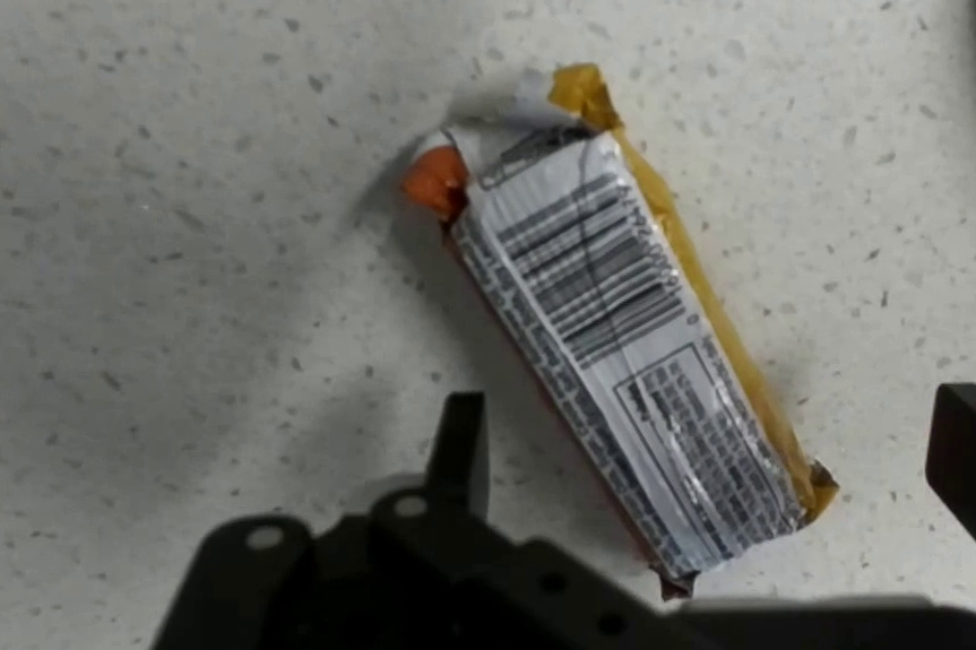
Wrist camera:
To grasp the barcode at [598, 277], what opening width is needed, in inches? That'd be about 1 in.
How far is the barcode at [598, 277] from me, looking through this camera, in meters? It's 0.16 m away.
